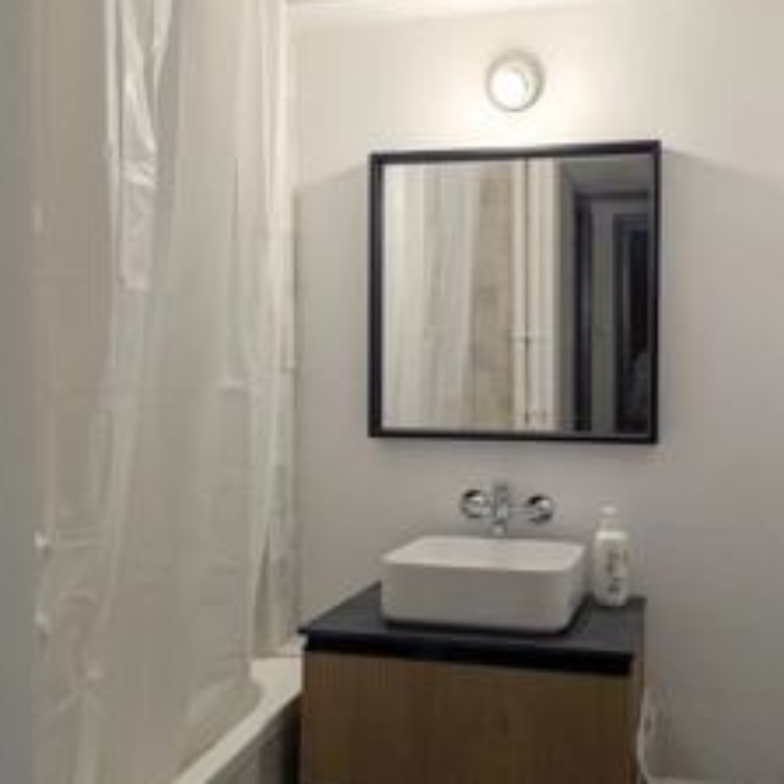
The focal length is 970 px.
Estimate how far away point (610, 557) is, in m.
2.04
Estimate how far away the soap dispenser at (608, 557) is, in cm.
206.0
